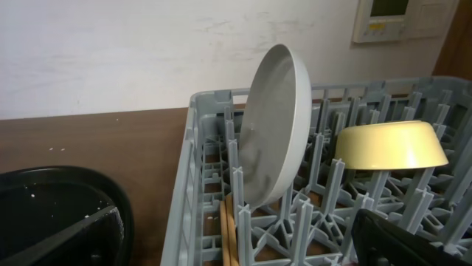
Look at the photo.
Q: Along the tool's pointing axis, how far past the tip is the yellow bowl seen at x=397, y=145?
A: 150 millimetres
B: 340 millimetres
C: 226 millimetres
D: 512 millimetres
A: A
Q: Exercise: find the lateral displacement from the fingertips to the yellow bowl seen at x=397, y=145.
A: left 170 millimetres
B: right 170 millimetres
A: B
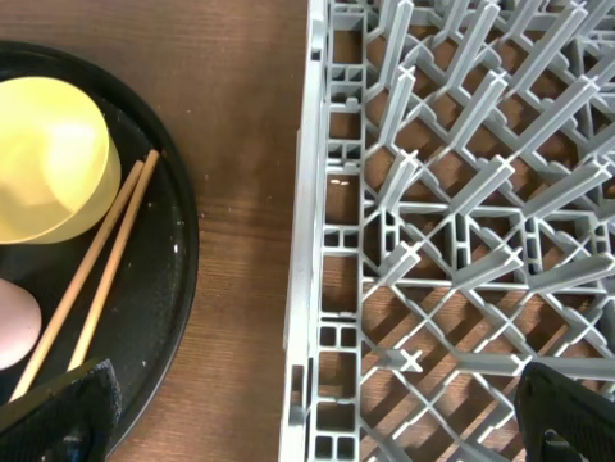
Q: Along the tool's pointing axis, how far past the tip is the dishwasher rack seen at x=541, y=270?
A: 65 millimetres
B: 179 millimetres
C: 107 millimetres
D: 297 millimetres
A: B
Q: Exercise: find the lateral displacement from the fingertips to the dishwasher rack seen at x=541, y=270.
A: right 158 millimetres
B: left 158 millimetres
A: A
